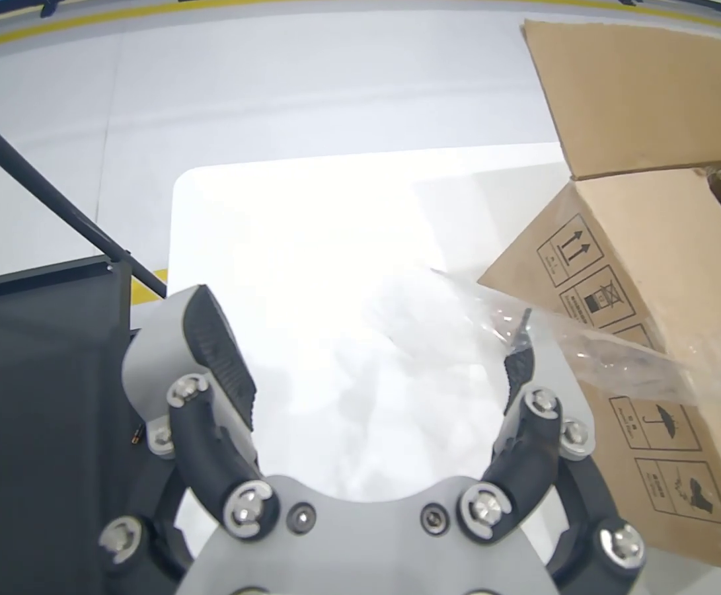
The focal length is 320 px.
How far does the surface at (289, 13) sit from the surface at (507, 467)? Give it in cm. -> 209.5 cm
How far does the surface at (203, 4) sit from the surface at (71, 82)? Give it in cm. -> 76.0 cm
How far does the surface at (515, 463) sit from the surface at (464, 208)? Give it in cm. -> 35.1 cm
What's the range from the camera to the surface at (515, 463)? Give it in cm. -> 6.9 cm
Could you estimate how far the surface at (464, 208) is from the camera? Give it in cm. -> 37.6 cm
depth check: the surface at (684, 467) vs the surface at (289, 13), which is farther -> the surface at (289, 13)
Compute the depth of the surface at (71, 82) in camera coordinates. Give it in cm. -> 122.1 cm
